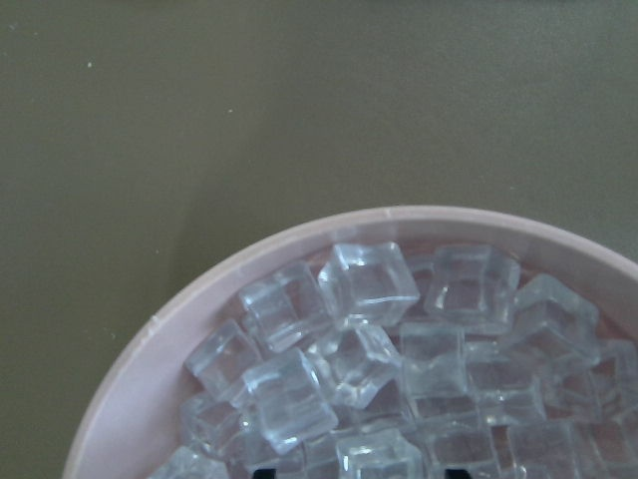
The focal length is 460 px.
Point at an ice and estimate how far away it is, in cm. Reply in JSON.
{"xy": [366, 283], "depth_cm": 14.6}
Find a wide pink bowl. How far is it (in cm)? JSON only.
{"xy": [125, 438], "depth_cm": 14.7}
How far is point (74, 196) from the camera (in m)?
0.231
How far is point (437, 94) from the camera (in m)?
0.215
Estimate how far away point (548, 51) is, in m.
0.211
